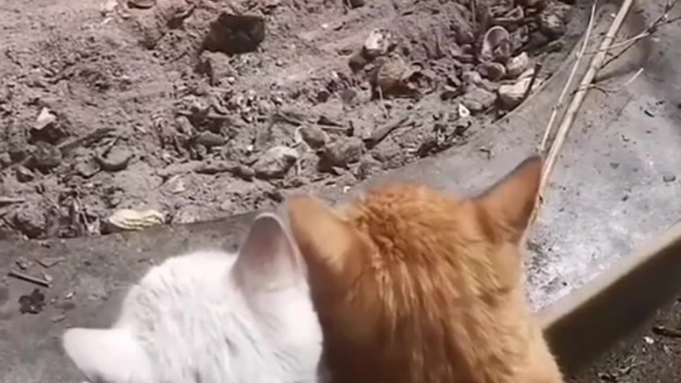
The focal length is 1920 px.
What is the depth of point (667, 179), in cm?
109.1
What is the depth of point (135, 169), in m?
1.133
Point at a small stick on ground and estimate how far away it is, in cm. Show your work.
Location: (28, 278)
Endpoints: (7, 273), (50, 285)
Size in the image = sqrt((50 - 7)^2 + (285 - 273)^2) = 45 px
Actual size ≈ 2.3 cm
Depth = focal length * actual size / size in the image = 1920 * 2.3 / 45 = 98.1 cm
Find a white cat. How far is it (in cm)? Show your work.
Location: (211, 319)
Endpoints: (68, 354), (307, 295)
Size in the image = sqrt((307 - 68)^2 + (354 - 295)^2) = 246 px
Actual size ≈ 12.0 cm
Depth = focal length * actual size / size in the image = 1920 * 12.0 / 246 = 93.7 cm
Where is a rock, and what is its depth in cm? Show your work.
Location: (235, 33)
Endpoints: (204, 40), (264, 28)
Size in the image = sqrt((264 - 204)^2 + (40 - 28)^2) = 61 px
Actual size ≈ 3.8 cm
Depth = focal length * actual size / size in the image = 1920 * 3.8 / 61 = 119.6 cm
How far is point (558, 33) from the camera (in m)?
1.173
